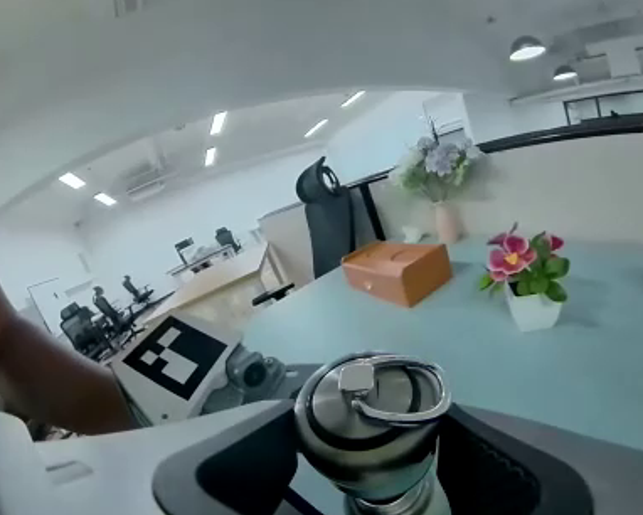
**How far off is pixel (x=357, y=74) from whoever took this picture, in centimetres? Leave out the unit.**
272.0

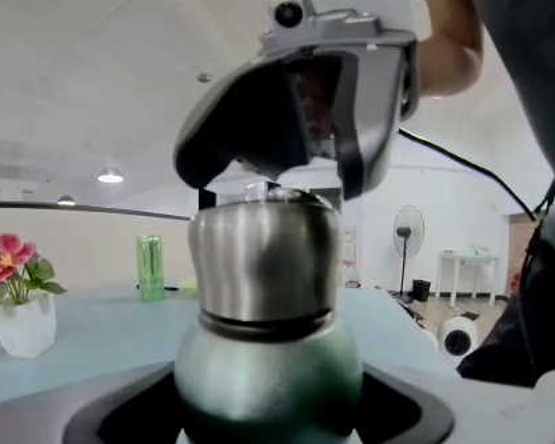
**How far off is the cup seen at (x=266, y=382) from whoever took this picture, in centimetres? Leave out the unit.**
5.8

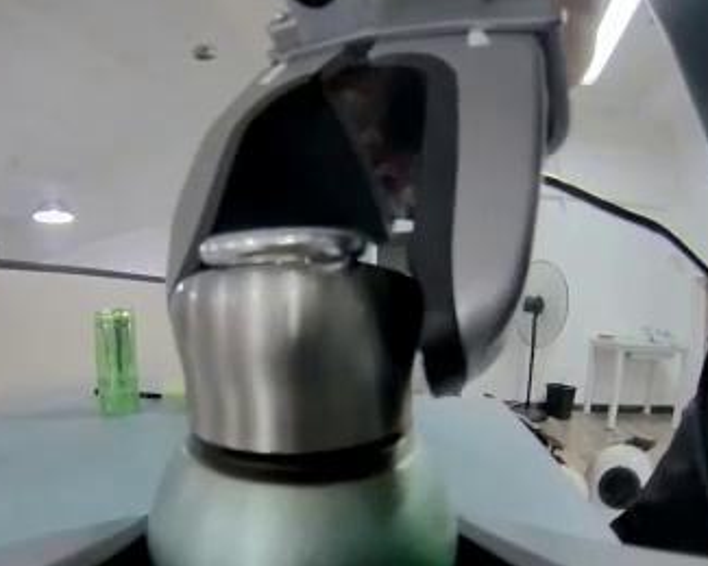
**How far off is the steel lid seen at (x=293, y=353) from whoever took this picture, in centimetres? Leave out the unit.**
6.5

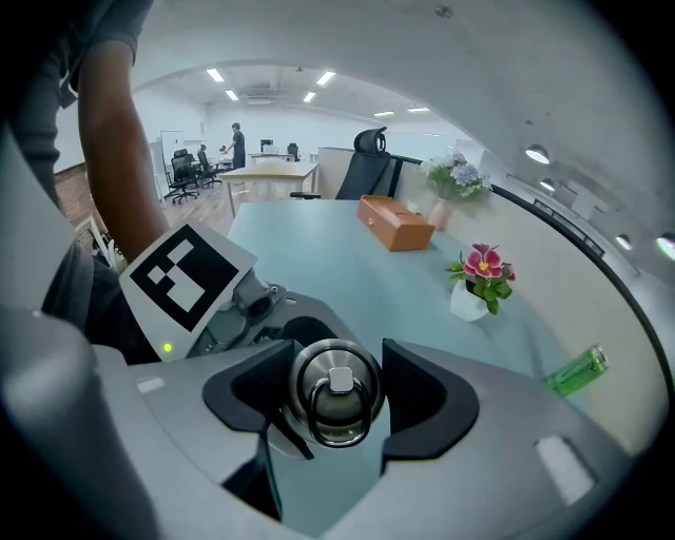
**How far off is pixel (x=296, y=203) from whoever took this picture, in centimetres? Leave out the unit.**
65.0

